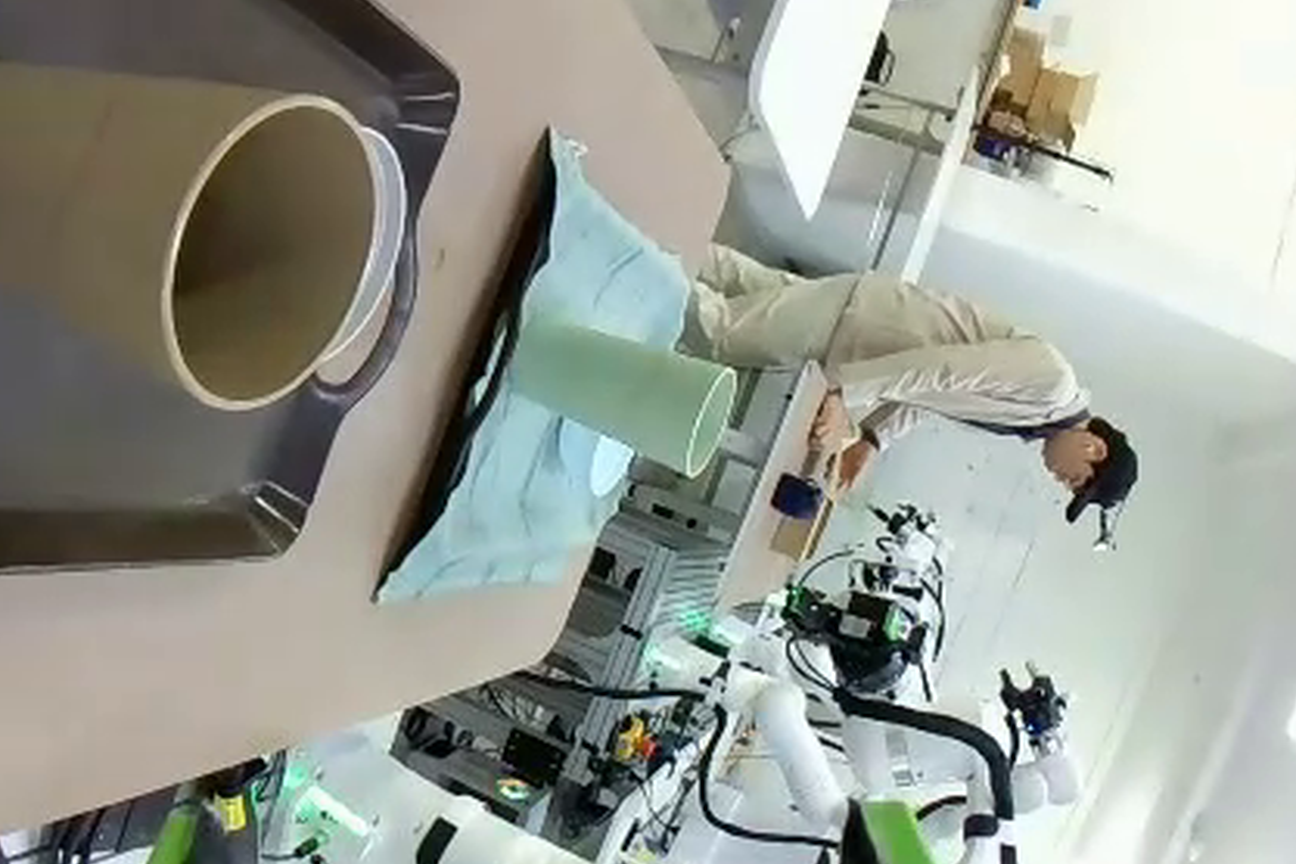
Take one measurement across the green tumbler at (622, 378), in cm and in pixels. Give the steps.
Real size: about 7.3 cm
Edges: (604, 434), (635, 342)
Size in the image = sqrt((635 - 604)^2 + (434 - 342)^2) = 97 px
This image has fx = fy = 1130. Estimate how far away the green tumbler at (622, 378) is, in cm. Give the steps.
Distance from the camera = focal length * real size / size in the image = 1130 * 7.3 / 97 = 85.0 cm
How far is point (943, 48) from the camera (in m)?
4.087
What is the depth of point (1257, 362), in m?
4.088
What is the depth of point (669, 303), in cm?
112.2
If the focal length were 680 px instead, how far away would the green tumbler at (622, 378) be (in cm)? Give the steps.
Distance from the camera = focal length * real size / size in the image = 680 * 7.3 / 97 = 51.2 cm
